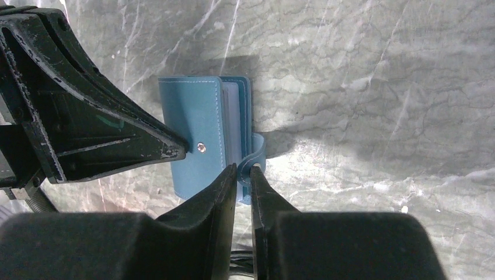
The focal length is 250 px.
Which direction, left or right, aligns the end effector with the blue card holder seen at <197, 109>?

Left, as far as I can tell.

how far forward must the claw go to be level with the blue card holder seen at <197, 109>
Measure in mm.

51 millimetres along the approach axis.

